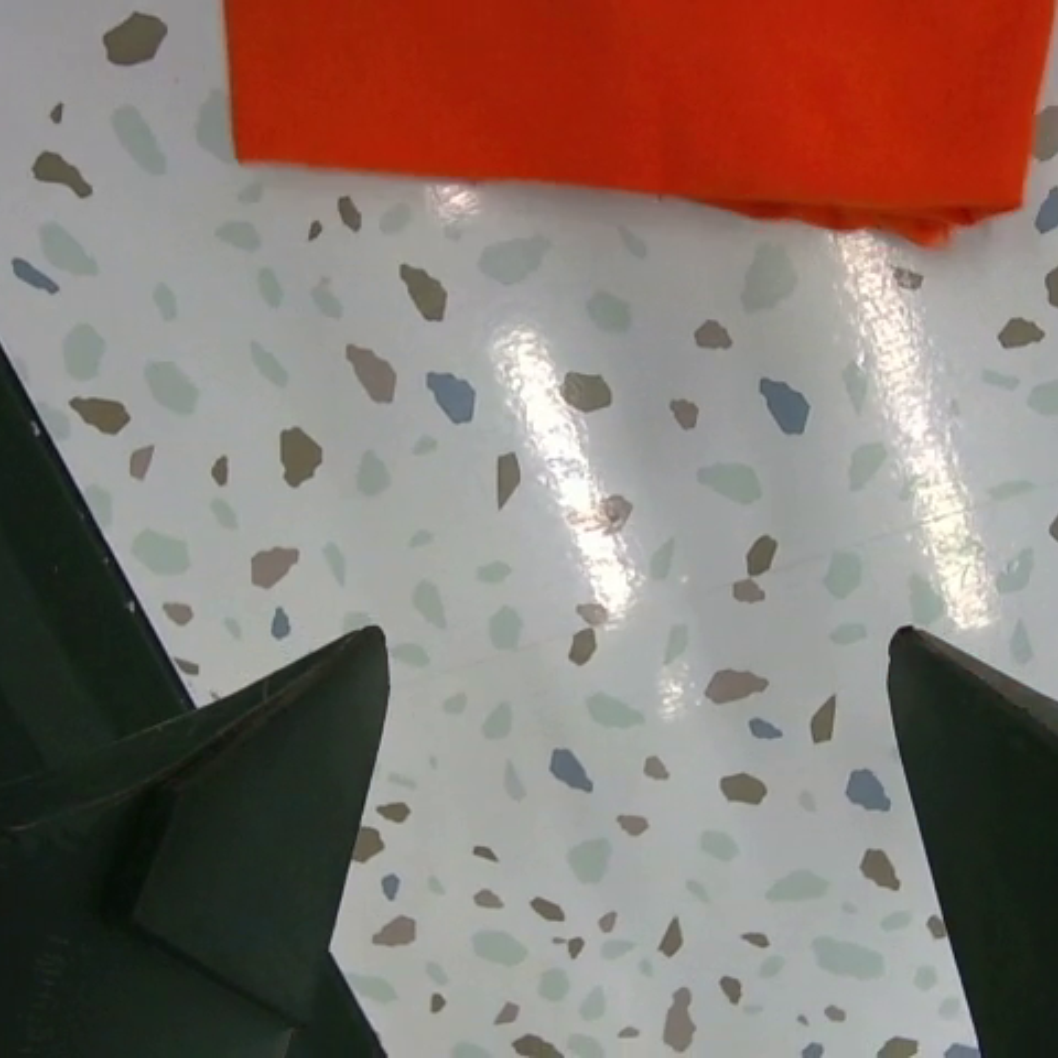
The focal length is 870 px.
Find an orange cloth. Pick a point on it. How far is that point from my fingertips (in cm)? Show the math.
Where the fingertips would meet: at (635, 647), depth: about 14.9 cm
Orange cloth: at (825, 111), depth: about 23.1 cm
Forward = object depth - fingertip depth = 23.1 - 14.9 = 8.2 cm
Right of the fingertips: about 5.0 cm
Down from the fingertips: about -13.4 cm
Total distance = sqrt(forward^2 + right^2 + down^2) = sqrt(8.2^2 + 5.0^2 + (-13.4)^2) = 16.5 cm
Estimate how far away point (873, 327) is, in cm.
25.2
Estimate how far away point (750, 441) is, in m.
0.266
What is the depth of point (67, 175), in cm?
26.4
